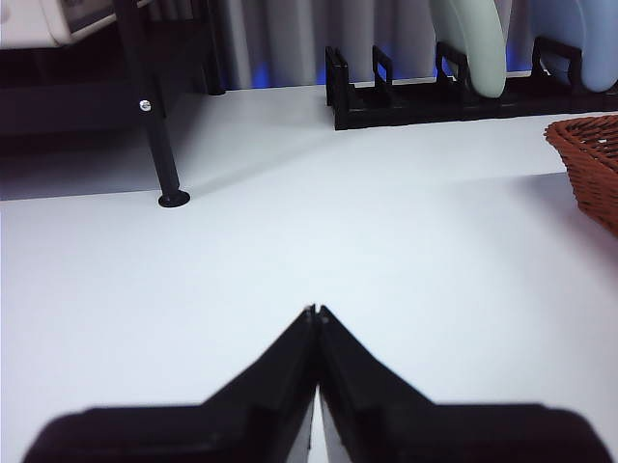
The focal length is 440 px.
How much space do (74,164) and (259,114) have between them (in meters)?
0.245

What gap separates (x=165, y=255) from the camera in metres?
0.344

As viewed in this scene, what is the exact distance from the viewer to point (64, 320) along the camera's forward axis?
0.942 ft

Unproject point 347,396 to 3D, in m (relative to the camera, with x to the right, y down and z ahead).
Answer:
(0.006, 0.030, 0.080)

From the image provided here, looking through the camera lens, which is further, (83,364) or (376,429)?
(83,364)

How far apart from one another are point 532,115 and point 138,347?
1.750ft

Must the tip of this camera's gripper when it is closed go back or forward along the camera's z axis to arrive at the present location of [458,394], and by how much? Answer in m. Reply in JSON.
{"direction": "forward", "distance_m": 0.099}

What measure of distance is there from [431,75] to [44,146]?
58.8 cm

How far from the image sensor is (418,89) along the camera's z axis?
0.617 meters

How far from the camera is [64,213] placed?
15.88 inches

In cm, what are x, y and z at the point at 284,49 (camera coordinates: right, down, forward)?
(-5.2, -29.8, 71.7)

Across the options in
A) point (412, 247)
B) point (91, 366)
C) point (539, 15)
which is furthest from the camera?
point (539, 15)

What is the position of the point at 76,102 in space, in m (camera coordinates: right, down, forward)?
(-0.193, -0.105, 0.355)

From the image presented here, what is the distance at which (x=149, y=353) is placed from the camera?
0.859 ft

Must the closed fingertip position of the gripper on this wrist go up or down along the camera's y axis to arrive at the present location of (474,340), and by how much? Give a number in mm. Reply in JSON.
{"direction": "down", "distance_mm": 37}

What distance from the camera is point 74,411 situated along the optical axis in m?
0.229

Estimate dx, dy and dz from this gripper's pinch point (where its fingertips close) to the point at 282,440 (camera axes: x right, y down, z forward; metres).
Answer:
(-0.006, 0.010, -0.056)

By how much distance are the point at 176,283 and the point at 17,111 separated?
20.0cm

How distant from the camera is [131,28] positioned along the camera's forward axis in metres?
0.321

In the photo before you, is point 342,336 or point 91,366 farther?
point 91,366

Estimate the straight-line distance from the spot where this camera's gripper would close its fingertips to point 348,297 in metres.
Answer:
0.165

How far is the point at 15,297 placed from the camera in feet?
1.008

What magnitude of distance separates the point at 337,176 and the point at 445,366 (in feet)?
0.808

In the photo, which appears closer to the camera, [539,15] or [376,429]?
[376,429]

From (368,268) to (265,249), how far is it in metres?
0.083

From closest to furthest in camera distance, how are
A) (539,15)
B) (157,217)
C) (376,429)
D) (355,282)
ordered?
1. (376,429)
2. (355,282)
3. (157,217)
4. (539,15)

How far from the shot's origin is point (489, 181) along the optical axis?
421mm
